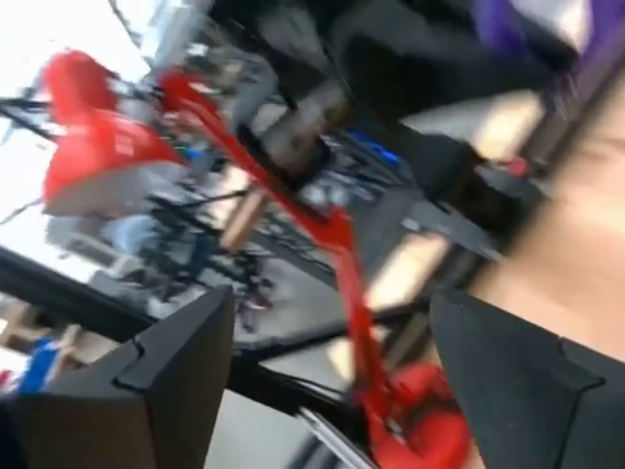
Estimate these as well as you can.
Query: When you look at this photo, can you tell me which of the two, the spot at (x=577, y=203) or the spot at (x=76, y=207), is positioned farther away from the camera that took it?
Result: The spot at (x=577, y=203)
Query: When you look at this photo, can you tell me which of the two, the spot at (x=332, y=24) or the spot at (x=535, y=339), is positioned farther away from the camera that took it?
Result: The spot at (x=332, y=24)
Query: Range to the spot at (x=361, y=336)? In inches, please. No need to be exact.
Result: About 20 in
